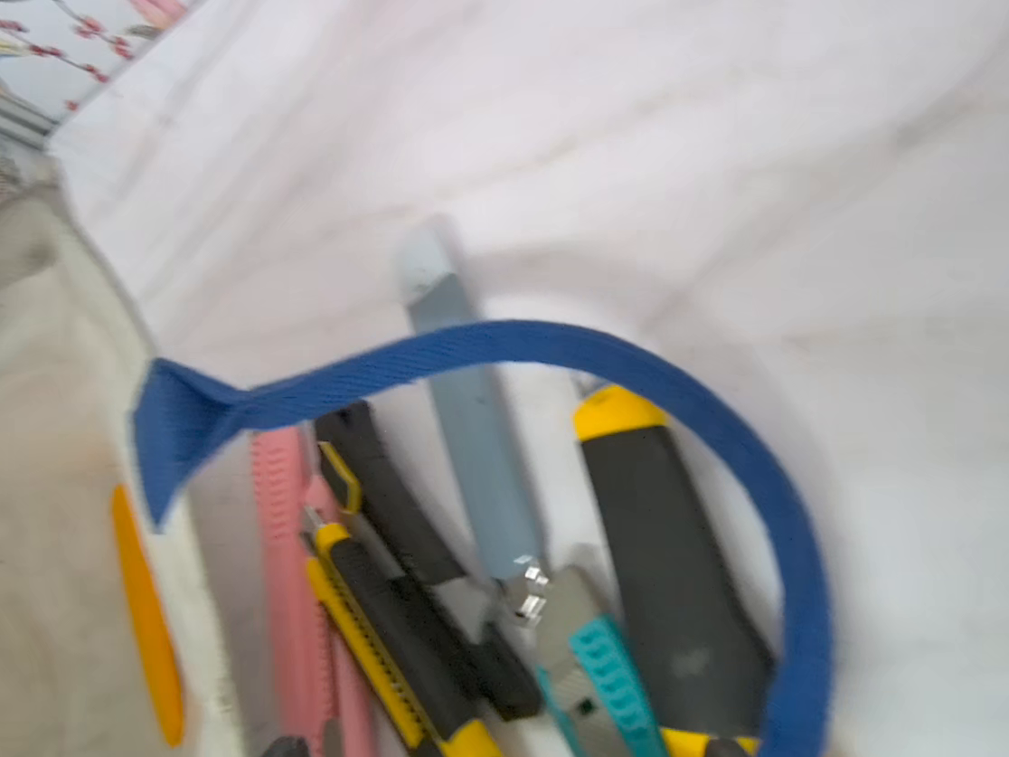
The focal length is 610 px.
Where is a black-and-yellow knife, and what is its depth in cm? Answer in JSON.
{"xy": [698, 651], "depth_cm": 17.2}
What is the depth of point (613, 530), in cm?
19.5
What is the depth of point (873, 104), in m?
0.178
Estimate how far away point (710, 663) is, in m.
0.169
